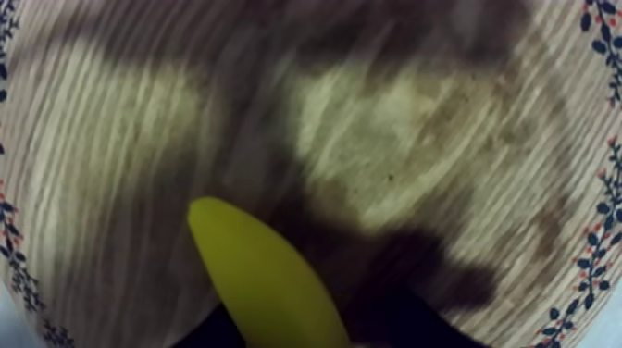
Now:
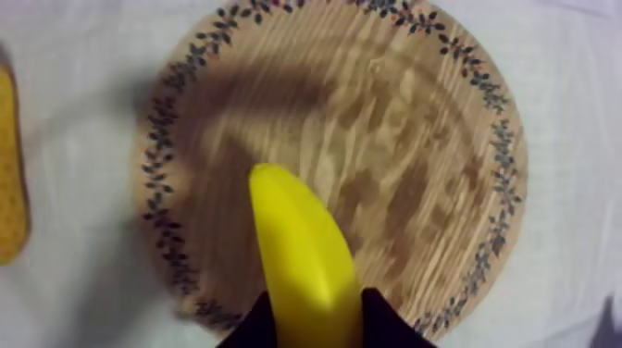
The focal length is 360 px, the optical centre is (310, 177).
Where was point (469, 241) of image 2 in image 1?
[506, 340]
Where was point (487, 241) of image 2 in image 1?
[532, 345]
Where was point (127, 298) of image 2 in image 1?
out of view
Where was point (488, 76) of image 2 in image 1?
out of view
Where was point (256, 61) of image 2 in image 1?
out of view
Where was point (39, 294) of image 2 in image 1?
out of view
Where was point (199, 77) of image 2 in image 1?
out of view
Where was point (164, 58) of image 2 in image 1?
out of view
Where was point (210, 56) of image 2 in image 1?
out of view
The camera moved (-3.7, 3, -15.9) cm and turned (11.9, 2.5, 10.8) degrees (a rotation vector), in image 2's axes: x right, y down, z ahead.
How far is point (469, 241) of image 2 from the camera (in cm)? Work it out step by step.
Same point in image 1: (506, 340)
Lens distortion: too large to triangulate
Depth by eye ≈ 27.9 cm
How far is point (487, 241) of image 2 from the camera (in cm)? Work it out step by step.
Same point in image 1: (532, 345)
Lens distortion: too large to triangulate
Depth by eye ≈ 27.9 cm
